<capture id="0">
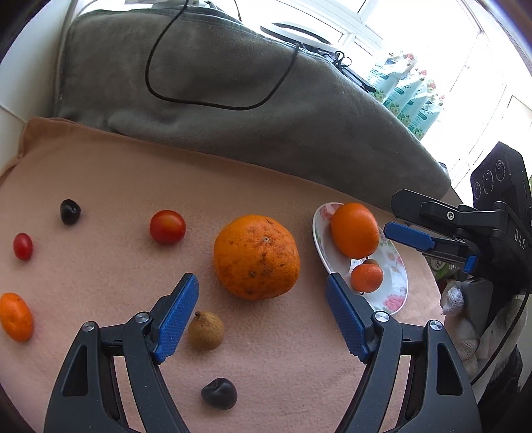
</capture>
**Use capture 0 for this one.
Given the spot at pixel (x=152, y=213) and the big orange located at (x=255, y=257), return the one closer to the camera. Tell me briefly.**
The big orange located at (x=255, y=257) is nearer.

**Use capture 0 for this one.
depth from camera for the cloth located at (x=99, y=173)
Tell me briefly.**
Maybe 7.1 inches.

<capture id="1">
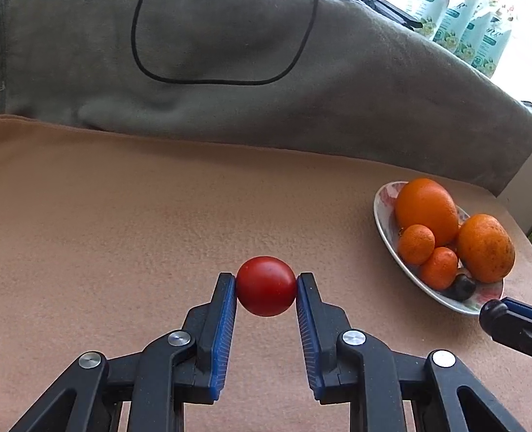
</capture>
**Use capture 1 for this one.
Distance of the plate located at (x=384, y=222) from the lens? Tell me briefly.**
Roughly 10.8 inches.

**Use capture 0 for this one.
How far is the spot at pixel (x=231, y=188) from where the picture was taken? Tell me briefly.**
Maybe 10.2 inches.

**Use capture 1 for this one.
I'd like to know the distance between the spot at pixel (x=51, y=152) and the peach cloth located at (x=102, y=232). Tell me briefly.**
Close to 5.0 inches.

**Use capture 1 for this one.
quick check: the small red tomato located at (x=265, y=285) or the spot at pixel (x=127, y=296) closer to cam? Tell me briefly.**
Going with the small red tomato located at (x=265, y=285).

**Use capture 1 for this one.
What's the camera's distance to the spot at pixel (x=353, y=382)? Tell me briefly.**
Somewhere near 2.7 inches.

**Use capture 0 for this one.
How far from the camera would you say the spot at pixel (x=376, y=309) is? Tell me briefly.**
Depth: 7.6 inches.

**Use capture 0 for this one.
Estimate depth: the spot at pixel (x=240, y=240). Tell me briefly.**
Close to 6.0 inches.

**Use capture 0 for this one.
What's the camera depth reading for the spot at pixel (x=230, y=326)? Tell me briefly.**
5.9 inches, roughly.

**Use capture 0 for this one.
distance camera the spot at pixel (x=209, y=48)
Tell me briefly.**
Its depth is about 6.3 inches.

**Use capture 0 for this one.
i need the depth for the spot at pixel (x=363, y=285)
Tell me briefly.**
It's roughly 8.0 inches from the lens.

